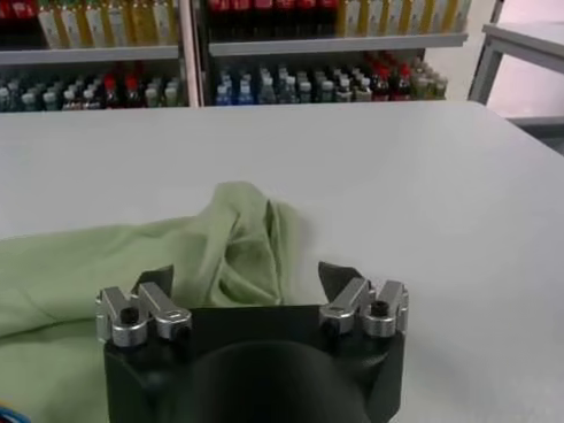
Find how much deeper the spot at pixel (101, 87) is than the spot at pixel (432, 387) in this image.
A) 46 inches
B) 94 inches
C) 66 inches
=> A
Estimate depth: the shirt at (246, 236).
A) 7 inches
B) 12 inches
=> B
Estimate the distance between the camera and the spot at pixel (311, 169).
A) 64 inches
B) 33 inches
C) 17 inches
=> C
